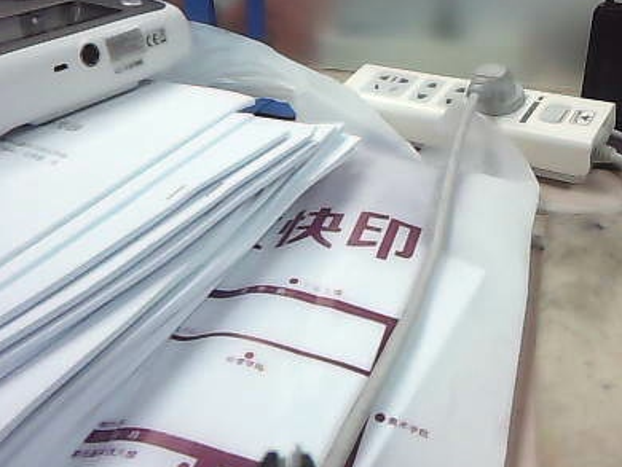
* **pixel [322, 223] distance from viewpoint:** 38 cm
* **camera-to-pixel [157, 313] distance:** 30 cm
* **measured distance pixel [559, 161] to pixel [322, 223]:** 18 cm
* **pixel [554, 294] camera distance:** 36 cm
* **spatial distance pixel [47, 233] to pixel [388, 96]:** 29 cm
